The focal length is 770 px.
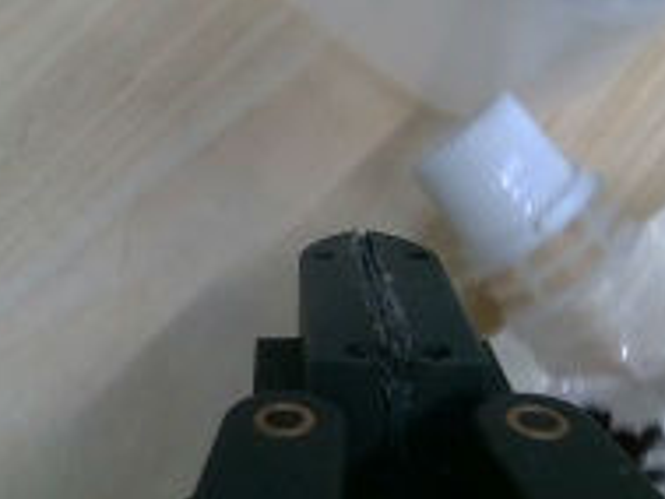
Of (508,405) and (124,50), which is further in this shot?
(124,50)

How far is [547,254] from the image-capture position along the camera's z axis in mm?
98

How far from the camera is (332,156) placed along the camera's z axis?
0.420 ft

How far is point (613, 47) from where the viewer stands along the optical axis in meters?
0.134

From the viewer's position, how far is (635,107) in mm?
132

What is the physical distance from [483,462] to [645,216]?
0.073m

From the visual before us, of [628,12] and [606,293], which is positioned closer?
[606,293]

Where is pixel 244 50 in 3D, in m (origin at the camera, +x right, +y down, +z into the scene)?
(-0.015, -0.034, 0.131)

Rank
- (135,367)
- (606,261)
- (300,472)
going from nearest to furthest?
(300,472) → (606,261) → (135,367)

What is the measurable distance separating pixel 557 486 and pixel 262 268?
7.0 centimetres

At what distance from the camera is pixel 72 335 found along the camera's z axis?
120mm

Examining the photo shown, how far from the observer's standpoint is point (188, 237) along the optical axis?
0.124 m

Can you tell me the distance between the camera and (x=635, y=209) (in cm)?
12.8

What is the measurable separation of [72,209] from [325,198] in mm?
42

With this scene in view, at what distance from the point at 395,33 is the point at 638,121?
0.143 feet

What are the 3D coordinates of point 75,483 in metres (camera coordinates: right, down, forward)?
(-0.040, 0.036, 0.116)

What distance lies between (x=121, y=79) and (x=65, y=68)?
10 millimetres

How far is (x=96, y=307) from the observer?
121 mm

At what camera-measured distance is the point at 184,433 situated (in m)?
0.118

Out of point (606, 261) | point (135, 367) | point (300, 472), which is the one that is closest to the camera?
point (300, 472)

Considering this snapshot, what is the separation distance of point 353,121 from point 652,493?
0.082 metres

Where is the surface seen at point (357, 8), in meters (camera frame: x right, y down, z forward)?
(0.004, -0.042, 0.133)

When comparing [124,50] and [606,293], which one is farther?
[124,50]
